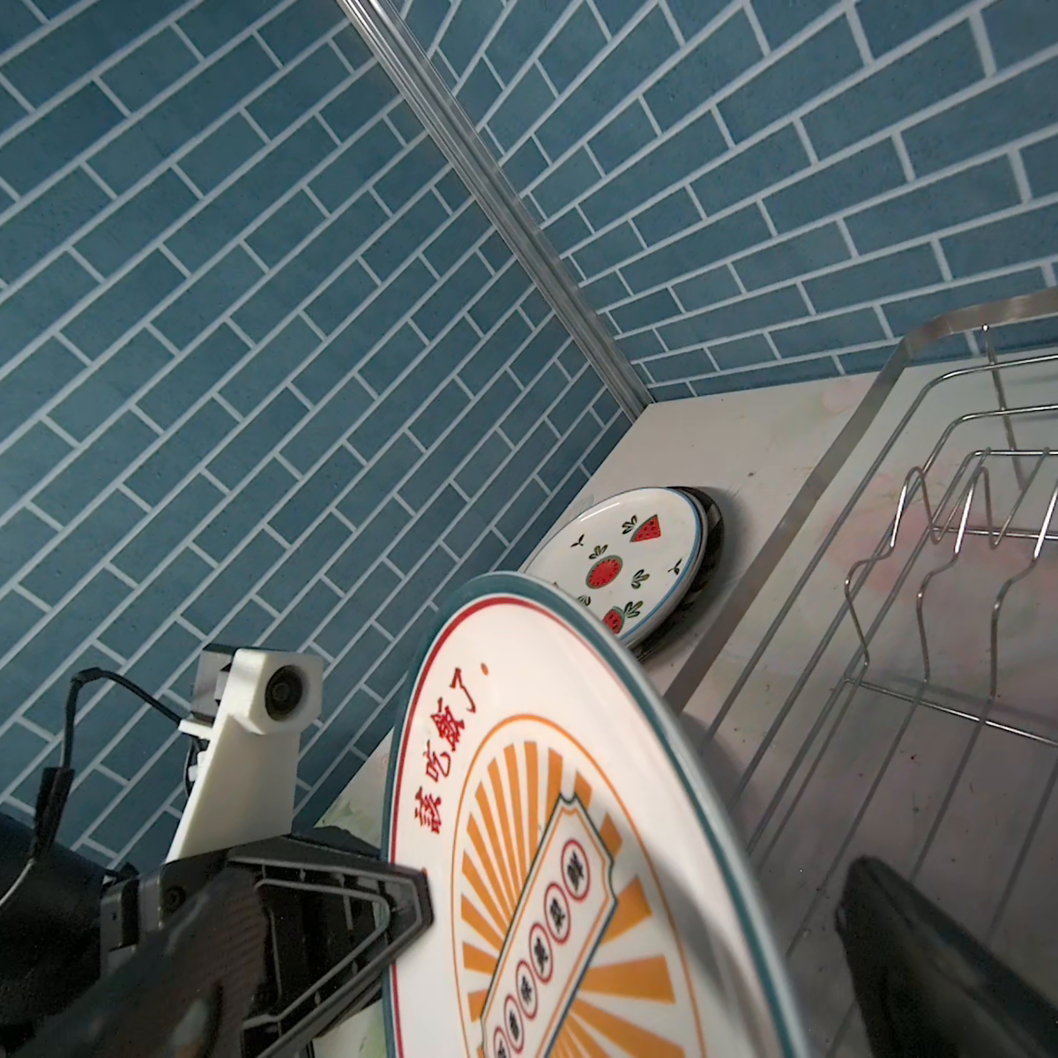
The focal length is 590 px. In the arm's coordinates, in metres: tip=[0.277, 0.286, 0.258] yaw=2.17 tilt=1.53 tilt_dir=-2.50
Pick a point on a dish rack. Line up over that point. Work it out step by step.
Dish rack: at (1035, 681)
Where the gripper would land: (626, 969)
Error right in the image ≈ 0.131 m
Error up in the image ≈ 0.173 m
Image right, in the arm's axes = (cos(yaw), sin(yaw)) = (cos(2.17), sin(2.17)) = (-0.564, 0.826)
Image up, in the arm's axes = (-sin(yaw), cos(yaw)) = (-0.826, -0.564)
Move = error right * image right + error up * image up = 0.131 * (-0.564, 0.826) + 0.173 * (-0.826, -0.564) = (-0.217, 0.011) m
New position = tip + move = (0.277, 0.286) + (-0.217, 0.011) = (0.060, 0.297) m
Length of the move = sqrt((-0.217)^2 + 0.011^2) = 0.217 m
Lined up to begin with (within 0.02 m)? 0.217 >= 0.02, so no
